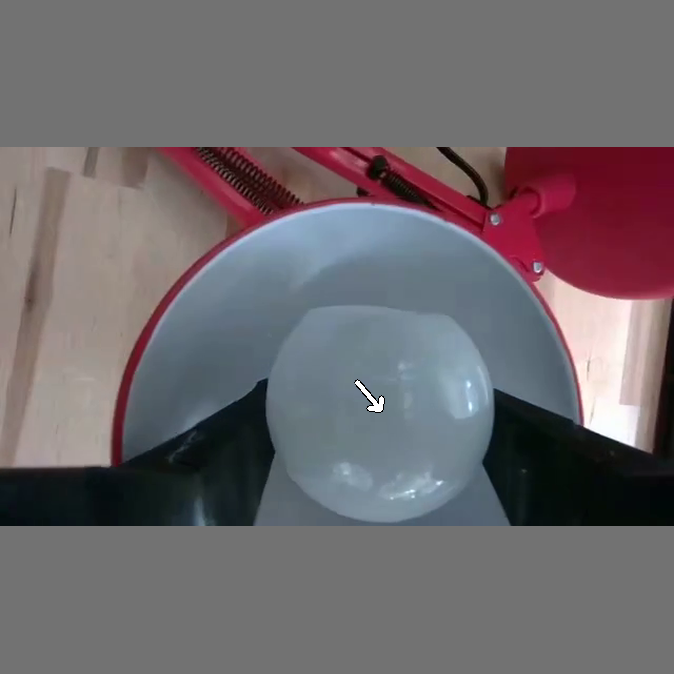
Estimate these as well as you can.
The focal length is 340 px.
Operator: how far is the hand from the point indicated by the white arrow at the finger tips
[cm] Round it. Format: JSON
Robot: {"result_cm": 3}
